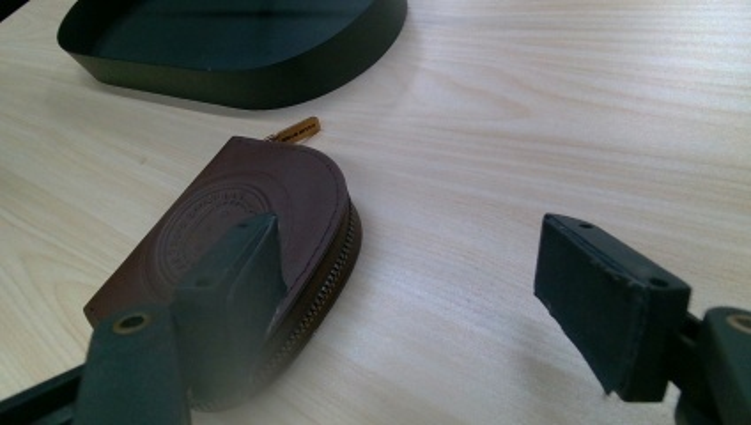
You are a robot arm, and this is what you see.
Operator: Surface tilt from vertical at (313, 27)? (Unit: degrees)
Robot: 90°
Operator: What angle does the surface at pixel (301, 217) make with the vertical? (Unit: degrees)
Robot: 86°
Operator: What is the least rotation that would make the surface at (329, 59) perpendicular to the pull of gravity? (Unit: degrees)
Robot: 90°
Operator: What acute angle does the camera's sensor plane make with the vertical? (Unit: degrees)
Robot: 55°
